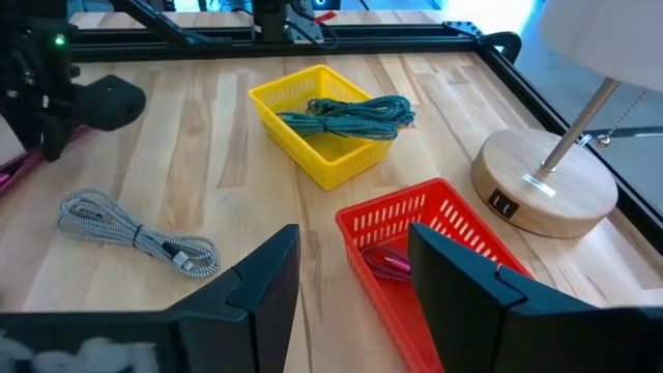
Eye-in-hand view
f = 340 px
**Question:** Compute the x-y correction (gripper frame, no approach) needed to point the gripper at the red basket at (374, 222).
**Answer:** The gripper should go 3 cm to the right and 8 cm down.

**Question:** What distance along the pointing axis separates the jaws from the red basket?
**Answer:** 17 cm along the approach axis.

